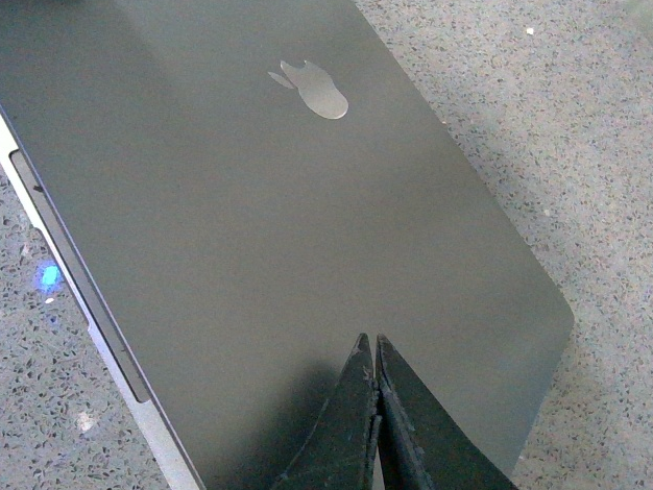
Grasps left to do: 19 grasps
Query: Find the distance between pixel (183,62) and the camera.
Result: Approximately 5.2 inches.
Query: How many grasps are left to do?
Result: 19 grasps
Query: hey which is further back, pixel (70,316) or the lid at (255,205)
Result: Pixel (70,316).
Query: Is pixel (524,27) at less than 7 inches from the camera?
Result: Nope.
Query: Give me the range from the camera to pixel (431,42).
Result: Approximately 11.1 inches.
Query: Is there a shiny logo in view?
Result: yes
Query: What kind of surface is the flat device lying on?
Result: a speckled stone-like surface
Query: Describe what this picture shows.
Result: A flat dark grey device with a shiny fruit-shaped logo lies on a speckled pale surface, with dark gripper fingers at the bottom edge.
